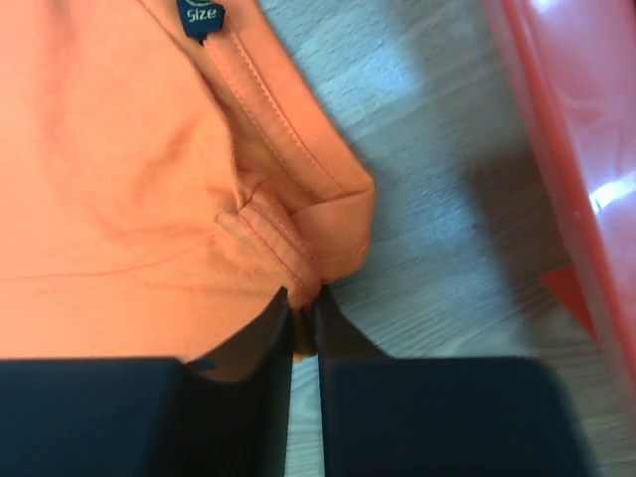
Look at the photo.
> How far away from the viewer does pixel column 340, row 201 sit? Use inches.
5.3 in
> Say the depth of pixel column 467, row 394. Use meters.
0.032 m
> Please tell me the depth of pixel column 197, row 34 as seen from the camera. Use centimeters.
13.0 cm
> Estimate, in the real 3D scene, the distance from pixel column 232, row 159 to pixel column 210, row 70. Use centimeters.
3.2 cm
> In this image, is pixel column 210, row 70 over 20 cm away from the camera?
nope
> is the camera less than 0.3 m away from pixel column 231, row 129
yep
